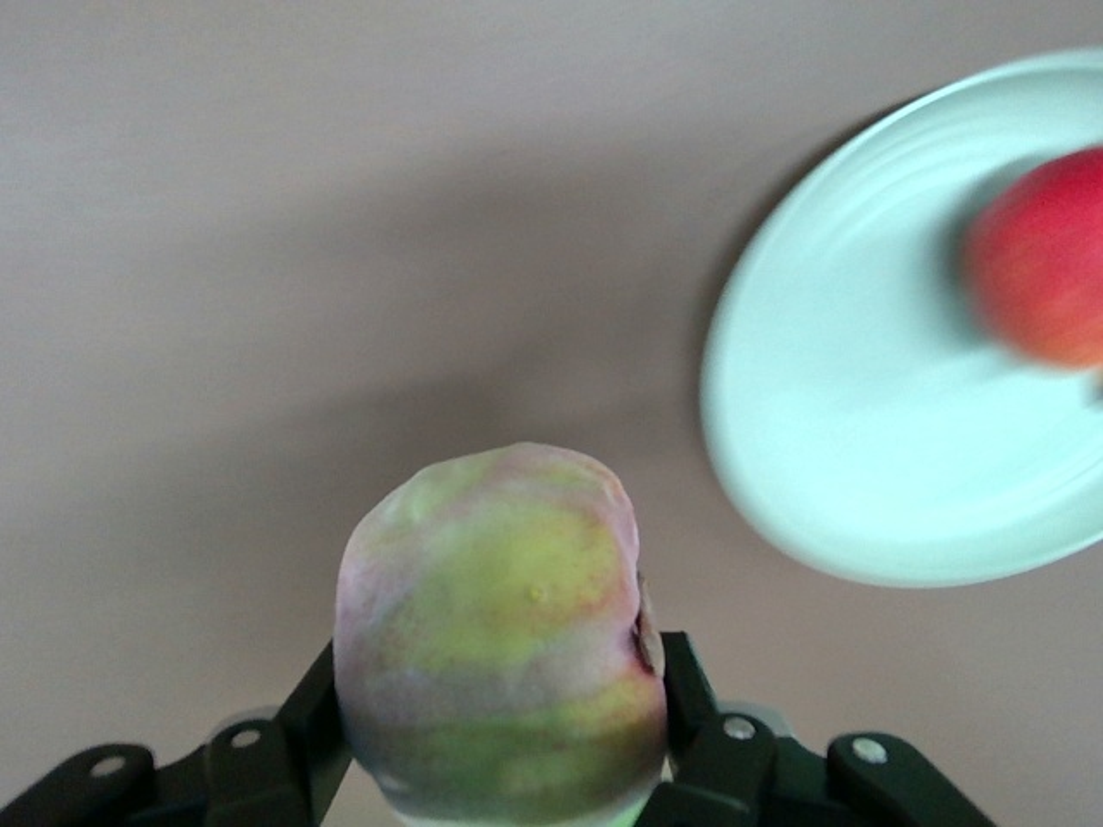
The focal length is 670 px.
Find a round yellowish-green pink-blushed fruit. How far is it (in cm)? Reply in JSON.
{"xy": [500, 646], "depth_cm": 10.3}
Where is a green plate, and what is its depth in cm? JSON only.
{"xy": [886, 443], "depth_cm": 30.3}
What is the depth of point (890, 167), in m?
0.249
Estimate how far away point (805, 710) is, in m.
0.399
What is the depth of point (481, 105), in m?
0.253
